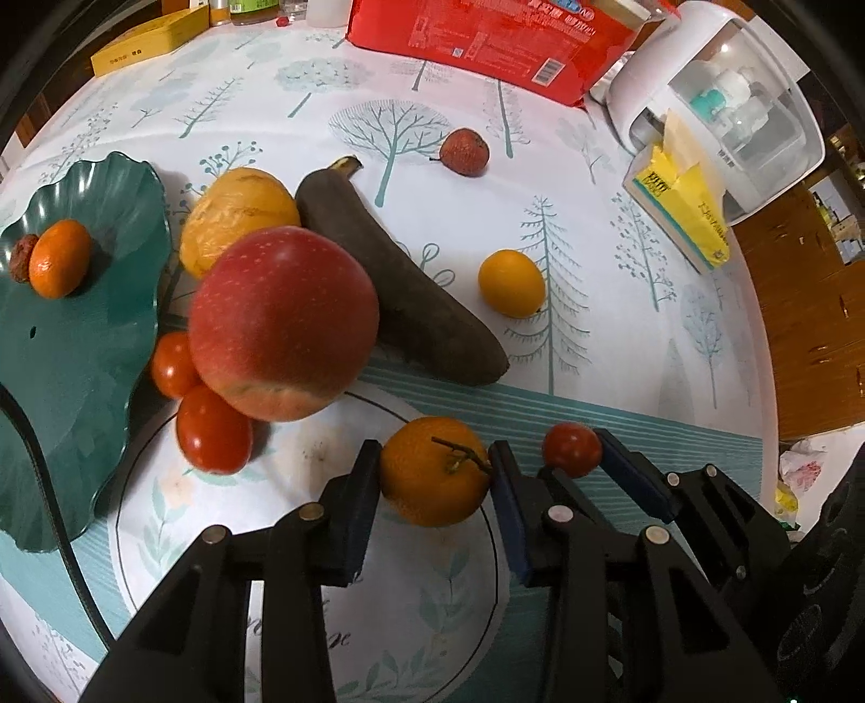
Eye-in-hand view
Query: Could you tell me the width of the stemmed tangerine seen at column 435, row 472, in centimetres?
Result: 3.3 centimetres
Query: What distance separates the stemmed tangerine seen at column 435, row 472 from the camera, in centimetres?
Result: 9.9 centimetres
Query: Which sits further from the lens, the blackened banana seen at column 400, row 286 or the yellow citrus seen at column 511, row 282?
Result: the yellow citrus
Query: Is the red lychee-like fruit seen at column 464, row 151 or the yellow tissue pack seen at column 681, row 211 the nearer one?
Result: the red lychee-like fruit
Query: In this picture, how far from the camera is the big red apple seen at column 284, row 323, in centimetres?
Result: 8.1 centimetres
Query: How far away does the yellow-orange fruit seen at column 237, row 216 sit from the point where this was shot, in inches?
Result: 3.9 inches
